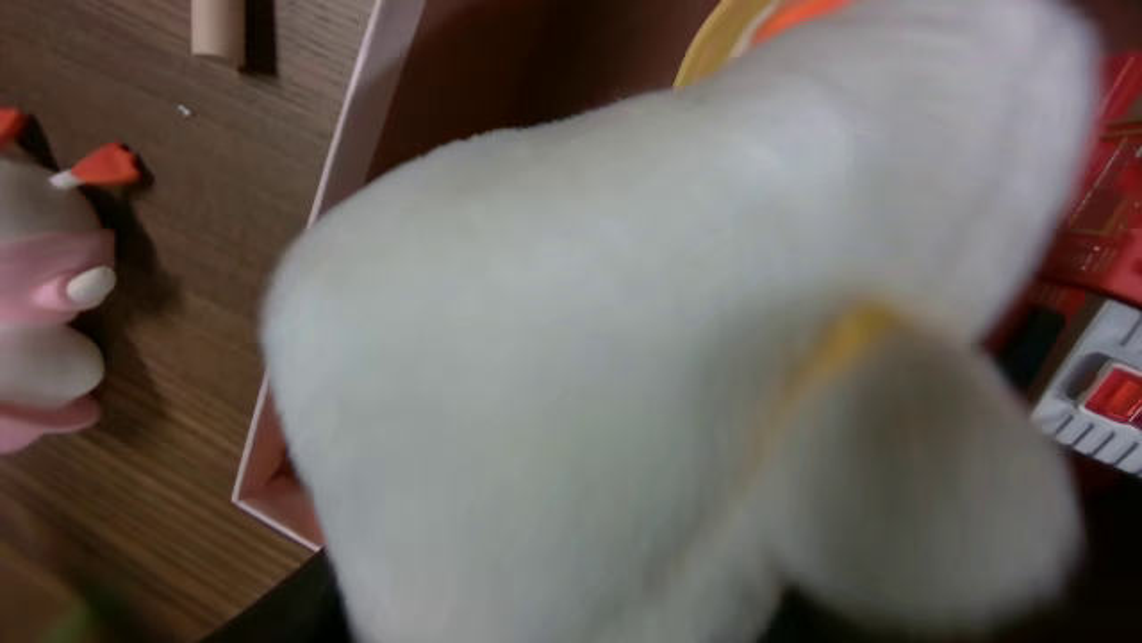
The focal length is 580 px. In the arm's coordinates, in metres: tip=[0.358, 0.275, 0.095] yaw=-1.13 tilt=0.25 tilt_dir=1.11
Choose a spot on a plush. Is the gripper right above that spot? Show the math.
Plush: at (652, 411)
Going straight down, the gripper lands at: (616, 353)
Offset right in the picture ~ 0.013 m
Offset up in the picture ~ 0.028 m (measured in the arm's xy plane; from this camera angle, the point appears below the landing spot)
Picture right, in the arm's axes = (cos(yaw), sin(yaw)) = (cos(-1.13), sin(-1.13)) = (0.427, -0.904)
Picture up, in the arm's axes = (-sin(yaw), cos(yaw)) = (0.904, 0.427)
Move = offset right * picture right + offset up * picture up = 0.013 * (0.427, -0.904) + 0.028 * (0.904, 0.427) = (0.031, 0.000) m
Goal = tip + move = (0.358, 0.275) + (0.031, 0.000) = (0.389, 0.275) m
Distance to move = sqrt(0.031**2 + 0.000**2) = 0.031 m
Lined up (within 0.02 m)? 0.031 >= 0.02, so no
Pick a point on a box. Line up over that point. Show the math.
Box: at (541, 81)
Going straight down, the gripper lands at: (616, 353)
Offset right in the picture ~ -0.025 m
Offset up in the picture ~ 0.086 m
Picture right, in the arm's axes = (cos(yaw), sin(yaw)) = (cos(-1.13), sin(-1.13)) = (0.427, -0.904)
Picture up, in the arm's axes = (-sin(yaw), cos(yaw)) = (0.904, 0.427)
Move = offset right * picture right + offset up * picture up = -0.025 * (0.427, -0.904) + 0.086 * (0.904, 0.427) = (0.067, 0.059) m
Goal = tip + move = (0.358, 0.275) + (0.067, 0.059) = (0.425, 0.334) m
Distance to move = sqrt(0.067**2 + 0.059**2) = 0.089 m
Lined up before moving (within 0.02 m)? 0.089 >= 0.02, so no
